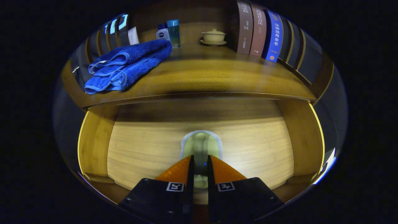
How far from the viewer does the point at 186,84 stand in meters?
0.116

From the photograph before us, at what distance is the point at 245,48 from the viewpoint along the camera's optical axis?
0.186 m

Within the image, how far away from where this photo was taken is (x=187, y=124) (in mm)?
204

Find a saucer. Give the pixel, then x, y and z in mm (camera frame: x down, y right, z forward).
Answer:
(213, 43), at (-251, 38, 229)

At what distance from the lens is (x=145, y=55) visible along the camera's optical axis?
13.1 cm

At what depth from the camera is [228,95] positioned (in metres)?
0.107

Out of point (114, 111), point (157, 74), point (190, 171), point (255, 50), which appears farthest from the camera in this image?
point (114, 111)

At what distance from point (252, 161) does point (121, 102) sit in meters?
0.245

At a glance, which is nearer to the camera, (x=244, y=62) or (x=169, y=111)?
(x=244, y=62)

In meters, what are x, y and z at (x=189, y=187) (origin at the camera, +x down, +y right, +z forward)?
(0.068, -0.009, 0.064)

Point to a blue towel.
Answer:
(127, 65)

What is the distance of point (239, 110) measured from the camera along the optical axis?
21.6cm

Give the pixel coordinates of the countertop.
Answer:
(211, 74)

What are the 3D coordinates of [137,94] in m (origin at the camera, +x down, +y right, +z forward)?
(-0.032, -0.082, 0.110)

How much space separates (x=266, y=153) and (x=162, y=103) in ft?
0.873

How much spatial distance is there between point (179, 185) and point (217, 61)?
20.4 cm

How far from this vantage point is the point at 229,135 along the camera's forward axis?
0.618 ft

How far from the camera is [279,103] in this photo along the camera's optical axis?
0.213 meters

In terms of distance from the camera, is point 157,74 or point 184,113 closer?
point 157,74

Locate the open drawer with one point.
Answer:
[93, 140]

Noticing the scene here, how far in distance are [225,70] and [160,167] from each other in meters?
0.224
